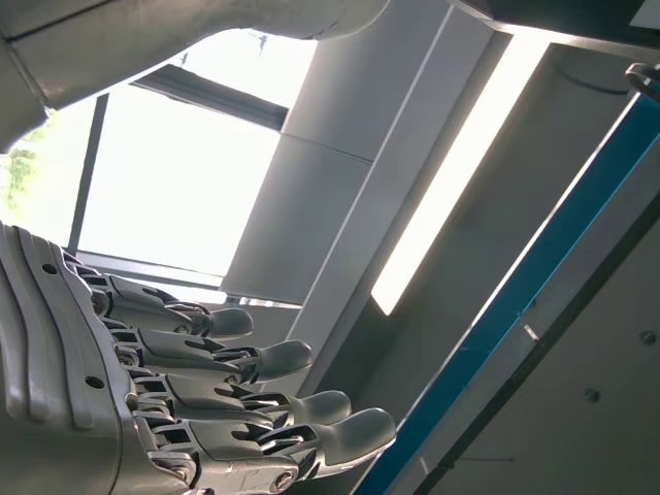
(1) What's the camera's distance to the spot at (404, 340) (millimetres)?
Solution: 2128 millimetres
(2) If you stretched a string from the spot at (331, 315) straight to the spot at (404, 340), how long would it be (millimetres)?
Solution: 363 millimetres
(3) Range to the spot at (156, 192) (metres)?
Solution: 1.908 metres
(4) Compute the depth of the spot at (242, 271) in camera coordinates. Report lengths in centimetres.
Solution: 199.3 centimetres
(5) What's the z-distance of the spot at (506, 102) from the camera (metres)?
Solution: 1.373 metres
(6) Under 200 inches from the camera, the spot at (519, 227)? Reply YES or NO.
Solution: YES
